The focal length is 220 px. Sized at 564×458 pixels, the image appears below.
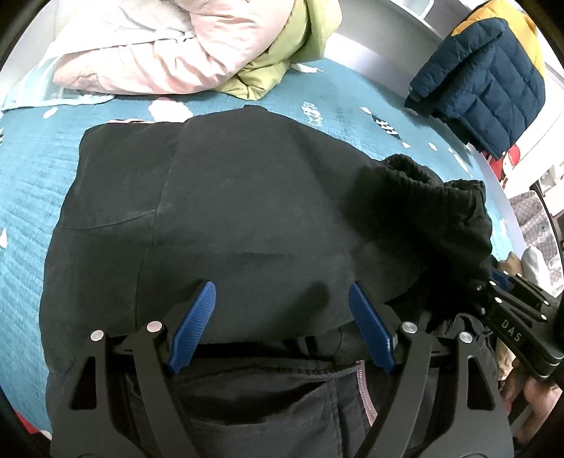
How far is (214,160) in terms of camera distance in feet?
0.473

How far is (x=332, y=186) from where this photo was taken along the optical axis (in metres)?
0.163

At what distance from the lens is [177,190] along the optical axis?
0.128 meters

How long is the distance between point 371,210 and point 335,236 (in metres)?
0.043

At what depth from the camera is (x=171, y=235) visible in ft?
0.388

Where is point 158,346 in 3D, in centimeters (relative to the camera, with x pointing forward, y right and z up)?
(6.1, -4.5, -4.3)

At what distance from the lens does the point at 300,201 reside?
0.149m

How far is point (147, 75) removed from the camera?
9.34 inches

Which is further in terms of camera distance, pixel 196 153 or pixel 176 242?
pixel 196 153

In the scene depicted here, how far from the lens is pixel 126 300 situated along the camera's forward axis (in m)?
0.095

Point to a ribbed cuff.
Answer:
(423, 183)

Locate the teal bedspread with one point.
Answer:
[32,183]

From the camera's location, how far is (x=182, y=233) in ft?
0.395

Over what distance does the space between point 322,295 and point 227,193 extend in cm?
8.8

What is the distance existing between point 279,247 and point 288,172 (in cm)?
5.9

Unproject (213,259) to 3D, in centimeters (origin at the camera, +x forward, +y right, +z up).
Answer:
(12.1, -4.1, -1.8)

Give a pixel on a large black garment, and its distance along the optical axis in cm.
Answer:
(226, 211), 13.0 cm

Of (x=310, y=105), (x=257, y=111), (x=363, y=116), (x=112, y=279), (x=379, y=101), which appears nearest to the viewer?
(x=112, y=279)

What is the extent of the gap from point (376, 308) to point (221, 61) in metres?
0.355

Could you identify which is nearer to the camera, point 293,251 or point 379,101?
point 293,251
